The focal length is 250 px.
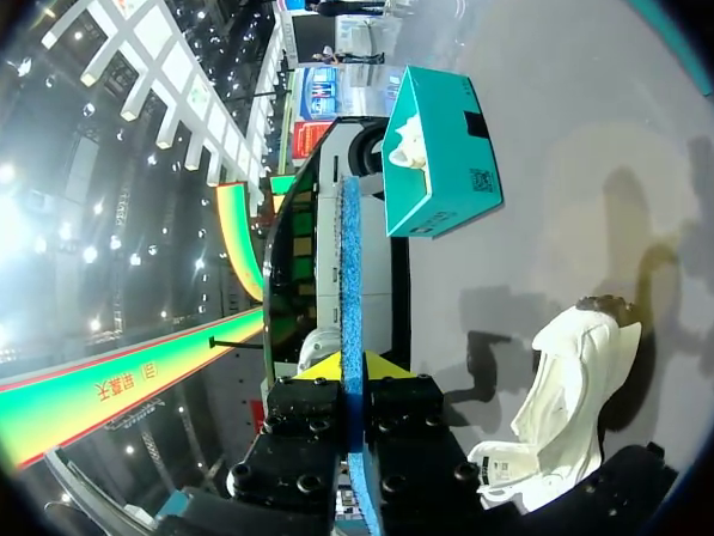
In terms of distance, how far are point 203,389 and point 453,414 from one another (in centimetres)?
697.5

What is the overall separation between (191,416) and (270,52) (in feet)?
35.173

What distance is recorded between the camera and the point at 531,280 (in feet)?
1.030

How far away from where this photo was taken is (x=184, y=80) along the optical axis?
3575 mm

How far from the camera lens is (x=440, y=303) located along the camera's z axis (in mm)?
686

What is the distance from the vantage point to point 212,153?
5481 millimetres

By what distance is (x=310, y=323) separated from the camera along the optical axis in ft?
8.969

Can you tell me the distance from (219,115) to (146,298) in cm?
504.2

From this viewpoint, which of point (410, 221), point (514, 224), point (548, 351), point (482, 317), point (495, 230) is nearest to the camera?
point (548, 351)

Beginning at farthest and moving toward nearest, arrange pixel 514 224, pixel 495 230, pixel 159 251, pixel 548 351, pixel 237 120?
1. pixel 237 120
2. pixel 159 251
3. pixel 495 230
4. pixel 514 224
5. pixel 548 351

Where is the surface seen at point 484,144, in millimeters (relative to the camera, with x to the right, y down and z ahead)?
(232, -221, 376)

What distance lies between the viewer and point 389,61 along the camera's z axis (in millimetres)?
3381

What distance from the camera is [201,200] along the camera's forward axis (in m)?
5.410

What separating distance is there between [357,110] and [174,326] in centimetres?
665.1

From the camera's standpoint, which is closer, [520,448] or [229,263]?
[520,448]

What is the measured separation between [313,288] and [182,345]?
4244mm

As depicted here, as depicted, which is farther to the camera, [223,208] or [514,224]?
[223,208]

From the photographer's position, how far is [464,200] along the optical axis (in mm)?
379

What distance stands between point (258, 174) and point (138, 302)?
4759 mm

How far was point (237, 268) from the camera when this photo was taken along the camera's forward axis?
19.845 ft

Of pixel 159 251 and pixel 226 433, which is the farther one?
pixel 226 433

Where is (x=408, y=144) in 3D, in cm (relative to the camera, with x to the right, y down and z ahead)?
(12.5, -29.9, 55.5)

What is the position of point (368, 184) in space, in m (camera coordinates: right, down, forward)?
(0.041, -0.285, 0.838)
